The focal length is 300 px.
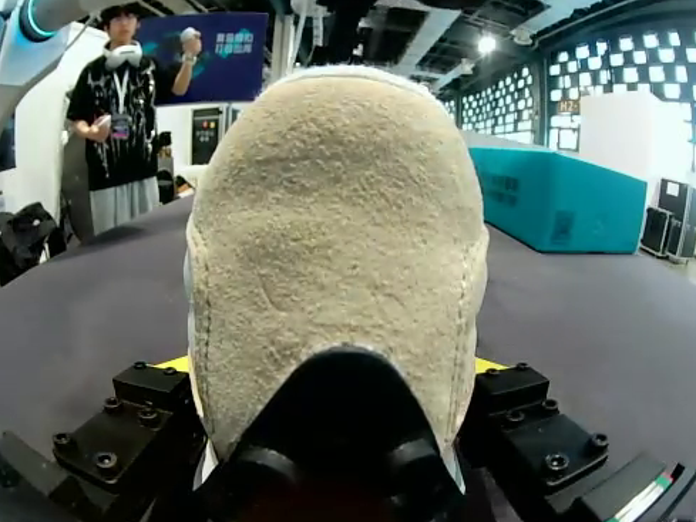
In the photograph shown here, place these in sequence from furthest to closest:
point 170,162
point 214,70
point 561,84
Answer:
point 561,84 → point 170,162 → point 214,70

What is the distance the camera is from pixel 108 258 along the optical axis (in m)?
0.255

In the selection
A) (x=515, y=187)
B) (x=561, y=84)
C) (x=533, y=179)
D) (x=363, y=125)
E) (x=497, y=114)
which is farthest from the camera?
(x=497, y=114)

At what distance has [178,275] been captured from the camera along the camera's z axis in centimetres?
23.9

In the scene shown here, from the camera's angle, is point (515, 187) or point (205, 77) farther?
point (205, 77)

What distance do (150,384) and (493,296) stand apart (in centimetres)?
25.0

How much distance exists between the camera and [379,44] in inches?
194.14

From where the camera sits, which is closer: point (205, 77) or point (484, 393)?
point (484, 393)

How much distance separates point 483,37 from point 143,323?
20.407 feet

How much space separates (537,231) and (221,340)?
431 millimetres

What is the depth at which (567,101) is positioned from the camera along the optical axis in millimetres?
3970

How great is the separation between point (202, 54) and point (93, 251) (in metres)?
1.786

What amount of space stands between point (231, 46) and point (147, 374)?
2.043 m

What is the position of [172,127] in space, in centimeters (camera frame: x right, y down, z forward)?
(-262.2, -198.4, 361.2)

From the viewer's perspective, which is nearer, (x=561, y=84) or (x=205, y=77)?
(x=205, y=77)

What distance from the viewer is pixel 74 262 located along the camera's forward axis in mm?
232

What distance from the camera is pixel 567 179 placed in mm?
323

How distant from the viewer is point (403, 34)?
4.516 meters

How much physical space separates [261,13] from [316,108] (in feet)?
6.950

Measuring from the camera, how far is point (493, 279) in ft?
0.890

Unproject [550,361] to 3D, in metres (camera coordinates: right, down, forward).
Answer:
(0.129, 0.066, 0.151)

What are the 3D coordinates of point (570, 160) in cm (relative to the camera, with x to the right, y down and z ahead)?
(30.9, -13.2, 31.2)

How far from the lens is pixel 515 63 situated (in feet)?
14.356
